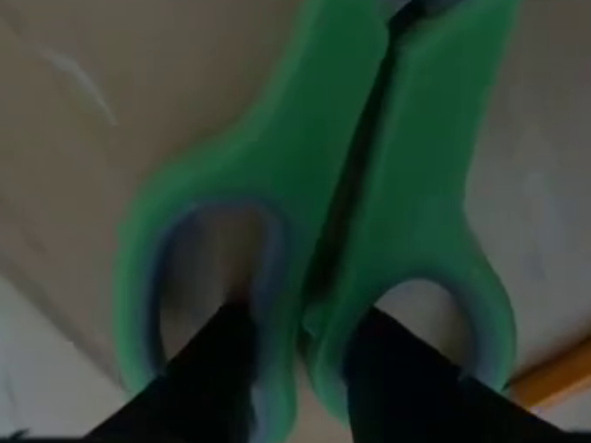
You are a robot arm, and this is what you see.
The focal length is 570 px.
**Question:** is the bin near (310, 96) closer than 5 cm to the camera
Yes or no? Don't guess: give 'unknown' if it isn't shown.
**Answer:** unknown

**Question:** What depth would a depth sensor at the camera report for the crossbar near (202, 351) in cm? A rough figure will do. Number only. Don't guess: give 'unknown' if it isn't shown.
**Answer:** unknown

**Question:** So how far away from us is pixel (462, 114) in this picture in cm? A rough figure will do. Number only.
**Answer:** 9

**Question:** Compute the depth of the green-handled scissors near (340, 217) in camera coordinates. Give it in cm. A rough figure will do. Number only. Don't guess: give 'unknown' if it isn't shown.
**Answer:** 10

